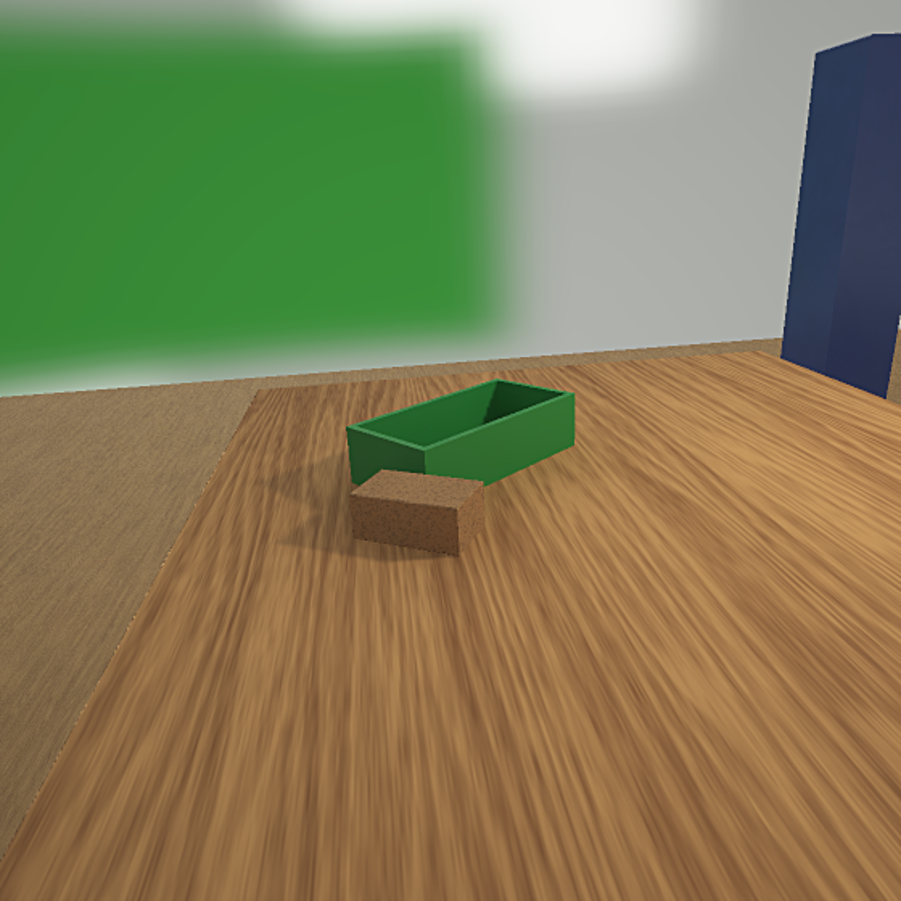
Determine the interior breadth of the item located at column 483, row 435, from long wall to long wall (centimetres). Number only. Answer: 7.6
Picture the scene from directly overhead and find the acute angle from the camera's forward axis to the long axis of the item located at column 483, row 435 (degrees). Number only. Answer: 46
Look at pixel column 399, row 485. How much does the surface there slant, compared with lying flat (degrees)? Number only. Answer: 0
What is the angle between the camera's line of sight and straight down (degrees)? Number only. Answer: 70
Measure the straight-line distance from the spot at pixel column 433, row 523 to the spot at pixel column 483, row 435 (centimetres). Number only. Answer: 10.7
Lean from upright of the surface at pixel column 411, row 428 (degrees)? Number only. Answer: 0
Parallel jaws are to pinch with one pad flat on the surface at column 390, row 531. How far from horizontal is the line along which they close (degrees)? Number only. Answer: 0
